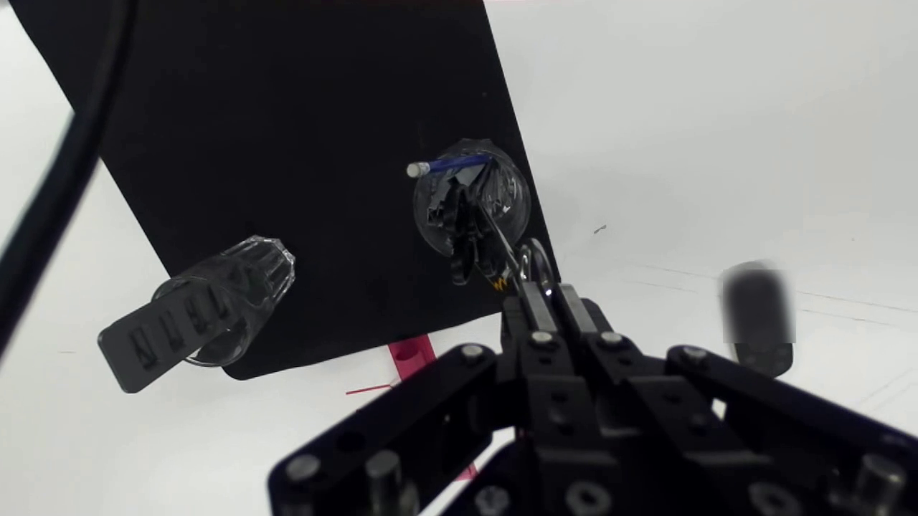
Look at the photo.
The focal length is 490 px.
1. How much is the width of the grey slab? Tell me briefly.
Around 5.0 cm, I'd say.
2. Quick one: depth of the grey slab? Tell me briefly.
Maybe 36.0 cm.
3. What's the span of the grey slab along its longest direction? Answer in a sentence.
It's 8.4 cm long.
